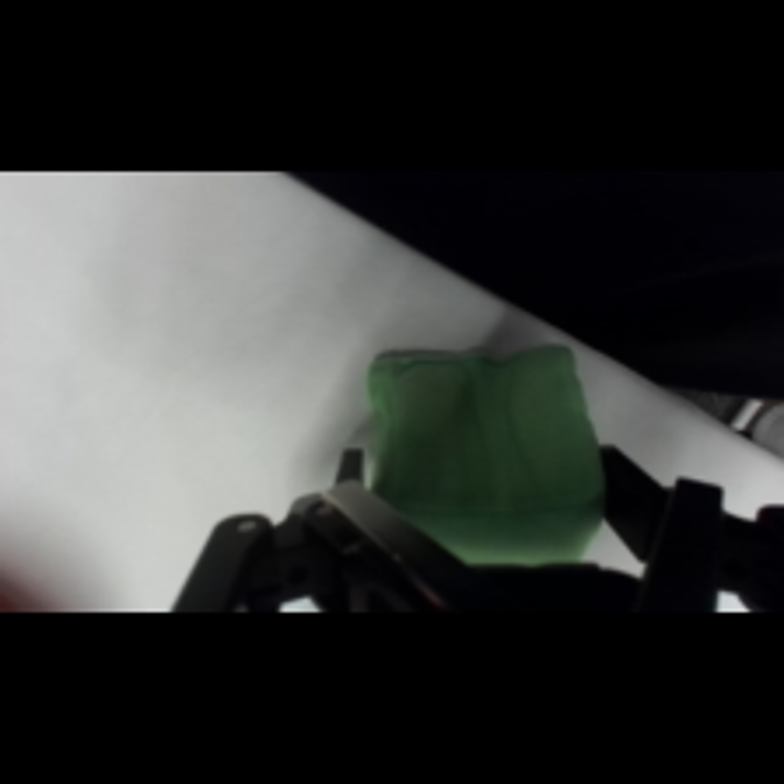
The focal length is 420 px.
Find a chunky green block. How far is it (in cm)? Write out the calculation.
Position in the image: (495, 460)
Edges: (376, 464), (596, 454)
Apparent span = √((596 - 376)² + (464 - 454)²) = 220 px
True span ≈ 6.9 cm
Depth = focal length · true span / apparent span = 420 · 6.9 / 220 = 13.2 cm
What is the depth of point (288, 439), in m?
0.176
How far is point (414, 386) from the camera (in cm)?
14.4
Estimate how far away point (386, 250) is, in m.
0.164
